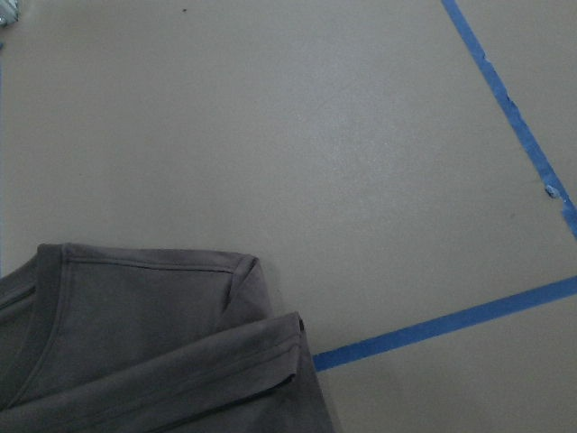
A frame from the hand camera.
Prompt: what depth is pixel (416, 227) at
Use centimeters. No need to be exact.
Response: Approximately 28 cm.

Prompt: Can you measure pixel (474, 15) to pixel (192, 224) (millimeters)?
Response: Approximately 278 mm.

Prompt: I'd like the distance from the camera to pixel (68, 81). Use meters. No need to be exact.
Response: Approximately 0.37 m.

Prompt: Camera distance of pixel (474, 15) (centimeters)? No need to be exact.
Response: Approximately 34 cm.

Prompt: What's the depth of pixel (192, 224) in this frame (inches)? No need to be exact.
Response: Approximately 12 in.

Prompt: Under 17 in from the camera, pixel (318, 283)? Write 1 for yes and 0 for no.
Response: 1

